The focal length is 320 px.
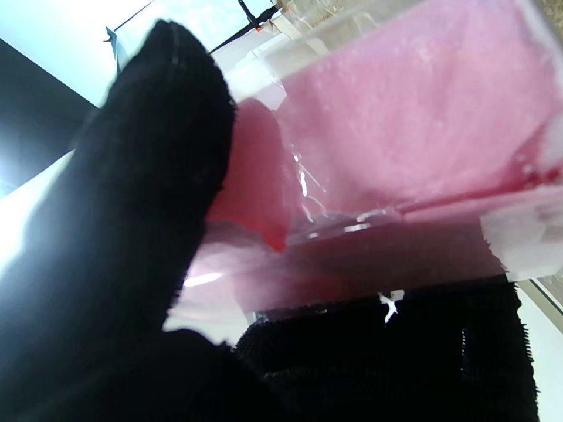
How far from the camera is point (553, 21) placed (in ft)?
0.452

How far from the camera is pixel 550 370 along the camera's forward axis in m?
0.355

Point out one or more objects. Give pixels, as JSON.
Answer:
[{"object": "bottle", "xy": [410, 146]}]

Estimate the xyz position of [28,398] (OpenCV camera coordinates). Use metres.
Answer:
(-0.038, 0.028, 0.052)

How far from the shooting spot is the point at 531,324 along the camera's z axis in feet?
1.261

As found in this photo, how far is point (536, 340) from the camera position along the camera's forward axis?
373 millimetres

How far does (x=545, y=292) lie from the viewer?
35.3 cm

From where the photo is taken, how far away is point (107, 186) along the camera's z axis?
0.060 m

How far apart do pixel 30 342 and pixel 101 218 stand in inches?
0.83

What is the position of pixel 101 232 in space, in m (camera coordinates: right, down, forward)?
(-0.030, 0.004, 0.059)

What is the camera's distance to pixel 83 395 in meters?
0.052

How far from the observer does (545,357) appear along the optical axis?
36.2 cm

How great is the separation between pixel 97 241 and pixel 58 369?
2.0cm
